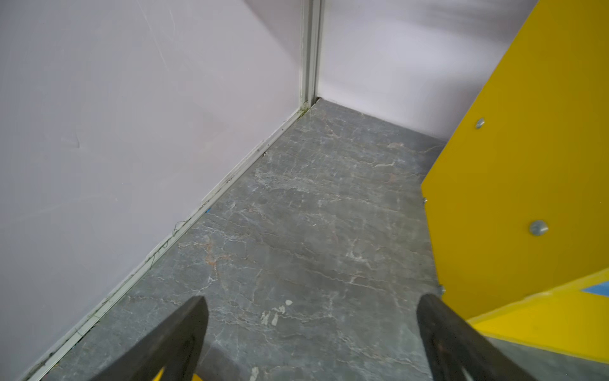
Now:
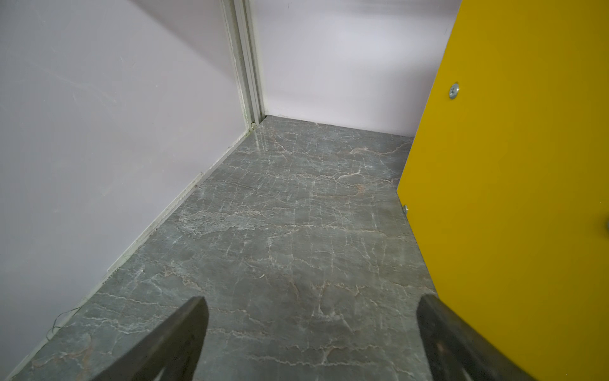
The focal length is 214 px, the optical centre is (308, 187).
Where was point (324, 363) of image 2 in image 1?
[351, 282]
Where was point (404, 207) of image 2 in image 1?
[424, 198]
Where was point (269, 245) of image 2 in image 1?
[319, 205]
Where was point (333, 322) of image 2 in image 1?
[360, 262]
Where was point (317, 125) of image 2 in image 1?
[362, 115]
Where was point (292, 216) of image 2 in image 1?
[336, 188]
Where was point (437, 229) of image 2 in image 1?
[445, 218]
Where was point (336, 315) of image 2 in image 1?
[362, 259]
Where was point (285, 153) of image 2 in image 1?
[334, 136]
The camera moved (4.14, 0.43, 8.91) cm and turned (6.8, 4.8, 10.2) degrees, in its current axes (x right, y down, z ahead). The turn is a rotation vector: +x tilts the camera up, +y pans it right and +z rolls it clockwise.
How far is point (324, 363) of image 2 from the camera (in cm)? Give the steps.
Match in image 1: (351, 282)
Lens distortion: small, but non-square pixels can throw off triangulation
Depth by eye ≈ 16.3 cm
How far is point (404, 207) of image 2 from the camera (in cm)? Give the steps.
Match in image 1: (424, 198)
Lens distortion: small
With the camera's turn undone = (424, 198) rotated by (-6.8, -4.8, -10.2) degrees = (405, 204)
Parallax in y = 204 - 207 = -3 px, too small to triangulate
Depth by eye ≈ 26.2 cm
